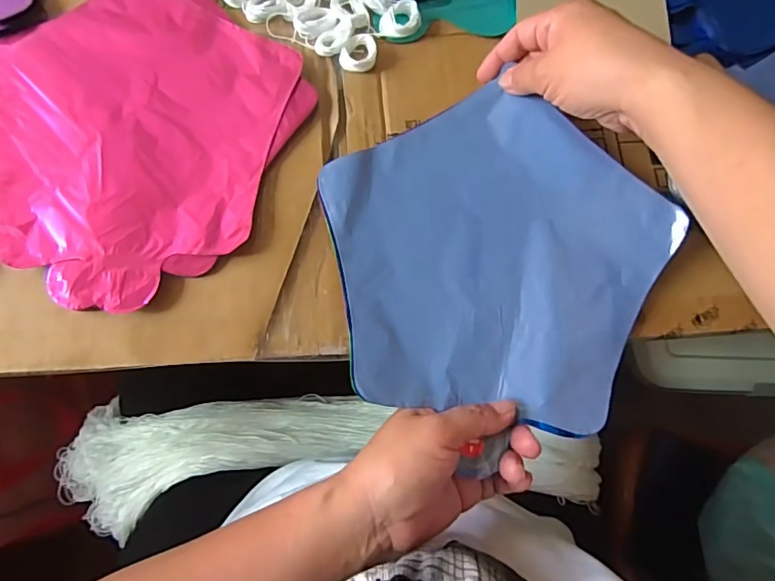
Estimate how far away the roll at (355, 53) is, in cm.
38.1
